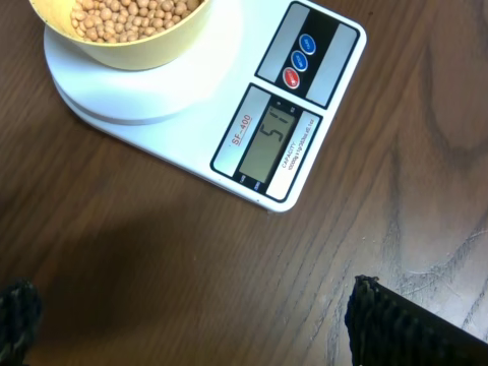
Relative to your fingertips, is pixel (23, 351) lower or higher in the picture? lower
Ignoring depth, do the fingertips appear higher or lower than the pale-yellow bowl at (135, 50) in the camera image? lower
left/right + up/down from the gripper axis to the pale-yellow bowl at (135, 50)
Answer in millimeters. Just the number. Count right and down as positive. -33, -58
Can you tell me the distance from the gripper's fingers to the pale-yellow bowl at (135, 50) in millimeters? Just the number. 142
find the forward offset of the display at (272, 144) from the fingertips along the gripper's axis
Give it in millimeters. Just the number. 140
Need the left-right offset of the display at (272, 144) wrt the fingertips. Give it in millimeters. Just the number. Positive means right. 52
